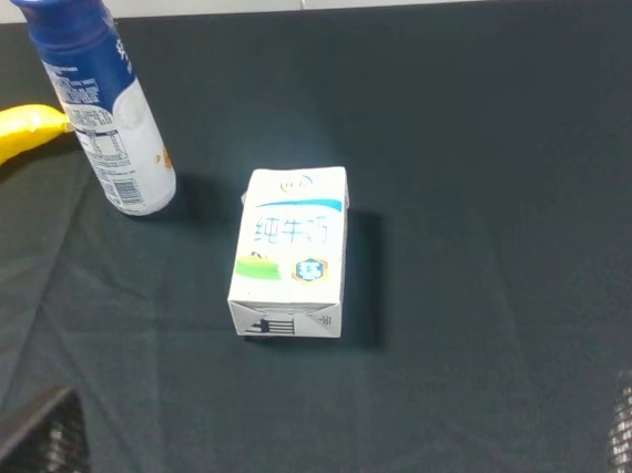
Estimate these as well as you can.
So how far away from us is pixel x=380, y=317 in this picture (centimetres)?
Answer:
41.6 centimetres
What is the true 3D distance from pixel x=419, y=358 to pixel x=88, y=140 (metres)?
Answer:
0.242 metres
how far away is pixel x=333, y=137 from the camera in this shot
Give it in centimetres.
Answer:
53.1 centimetres
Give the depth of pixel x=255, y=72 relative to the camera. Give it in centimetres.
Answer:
59.6 centimetres
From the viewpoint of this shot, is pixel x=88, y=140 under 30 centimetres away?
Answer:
no
